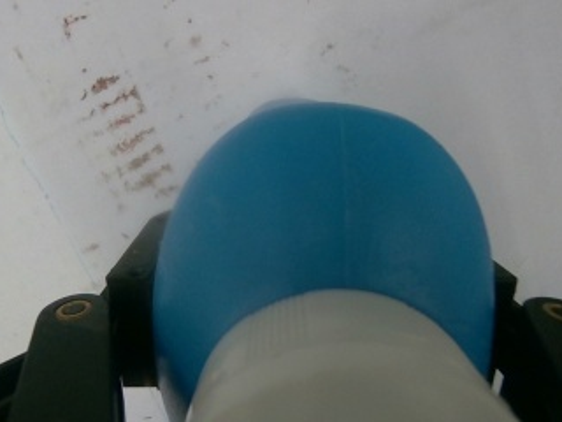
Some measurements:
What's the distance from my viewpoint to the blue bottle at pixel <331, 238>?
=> 7.0 centimetres
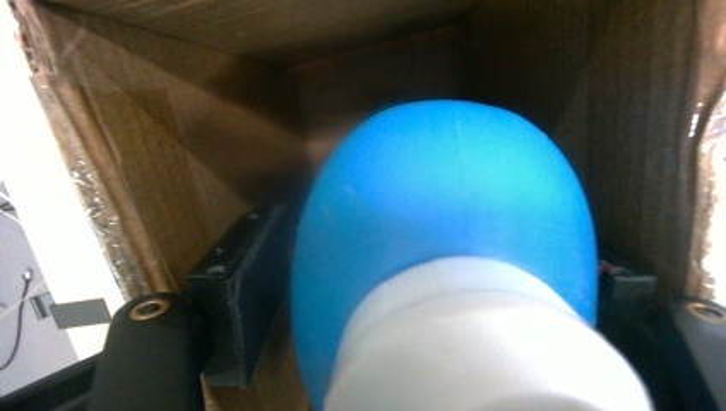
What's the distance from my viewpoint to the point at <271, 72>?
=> 17.6 centimetres
